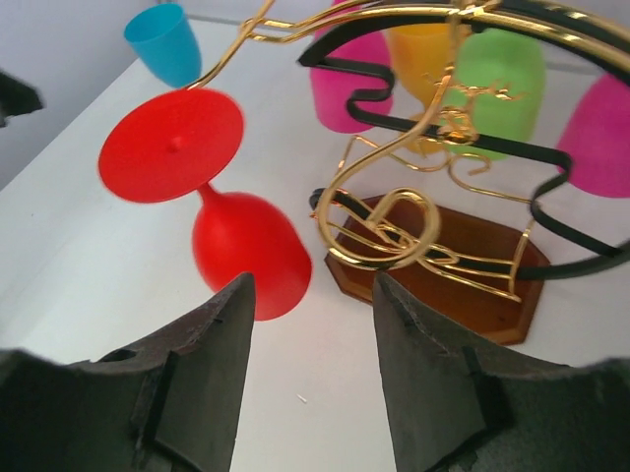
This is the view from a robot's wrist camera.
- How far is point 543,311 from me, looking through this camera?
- Around 36.8 cm.
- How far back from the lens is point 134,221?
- Around 54.9 cm.
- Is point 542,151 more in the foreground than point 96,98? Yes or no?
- Yes.
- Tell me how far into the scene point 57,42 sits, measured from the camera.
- Around 70.5 cm.
